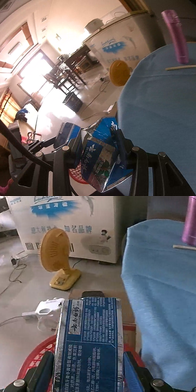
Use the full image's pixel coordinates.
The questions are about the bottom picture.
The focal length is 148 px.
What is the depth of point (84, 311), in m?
0.13
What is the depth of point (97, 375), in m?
0.10
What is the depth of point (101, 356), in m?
0.11
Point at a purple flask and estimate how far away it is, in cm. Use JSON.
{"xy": [194, 216], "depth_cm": 29.3}
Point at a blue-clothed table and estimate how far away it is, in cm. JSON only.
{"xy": [183, 307], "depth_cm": 23.8}
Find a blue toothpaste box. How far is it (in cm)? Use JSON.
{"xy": [88, 346], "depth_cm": 11.5}
